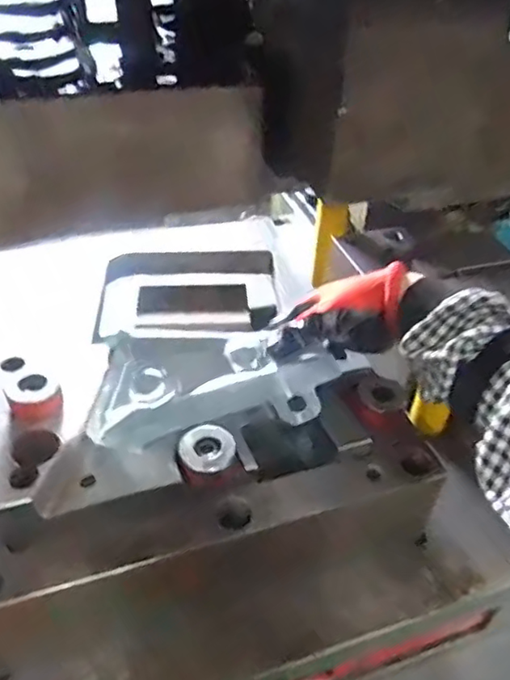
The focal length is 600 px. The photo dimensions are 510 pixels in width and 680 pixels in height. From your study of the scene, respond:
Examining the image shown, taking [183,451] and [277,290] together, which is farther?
[277,290]

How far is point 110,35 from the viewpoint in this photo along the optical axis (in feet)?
0.93

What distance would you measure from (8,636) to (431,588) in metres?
0.35

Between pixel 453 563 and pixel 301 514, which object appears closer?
pixel 301 514

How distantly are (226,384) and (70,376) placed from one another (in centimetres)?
27.8

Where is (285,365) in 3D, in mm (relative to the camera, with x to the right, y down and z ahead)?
(27, 23, 525)

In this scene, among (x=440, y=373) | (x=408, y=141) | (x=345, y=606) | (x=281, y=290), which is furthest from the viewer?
(x=281, y=290)

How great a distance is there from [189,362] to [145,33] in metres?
0.28

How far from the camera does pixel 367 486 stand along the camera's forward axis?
0.49 meters

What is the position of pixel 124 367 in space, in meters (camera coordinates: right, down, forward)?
(-0.104, 0.023, 0.485)

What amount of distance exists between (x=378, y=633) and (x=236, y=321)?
481mm

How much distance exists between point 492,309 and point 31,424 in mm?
344

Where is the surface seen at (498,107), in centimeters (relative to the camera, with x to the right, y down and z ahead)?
(13.8, -13.1, 34.7)

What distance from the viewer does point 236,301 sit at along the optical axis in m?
0.91

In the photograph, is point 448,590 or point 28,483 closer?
point 28,483

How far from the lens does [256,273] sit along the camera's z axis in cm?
93.4

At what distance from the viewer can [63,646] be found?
453 mm

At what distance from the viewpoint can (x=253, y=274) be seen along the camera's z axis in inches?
36.51

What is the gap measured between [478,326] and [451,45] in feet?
0.68

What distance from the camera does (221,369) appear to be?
0.52 meters

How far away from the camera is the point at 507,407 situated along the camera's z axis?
0.35m

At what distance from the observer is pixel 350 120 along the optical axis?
0.24 metres

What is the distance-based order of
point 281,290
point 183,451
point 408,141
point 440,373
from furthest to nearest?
point 281,290 → point 183,451 → point 440,373 → point 408,141
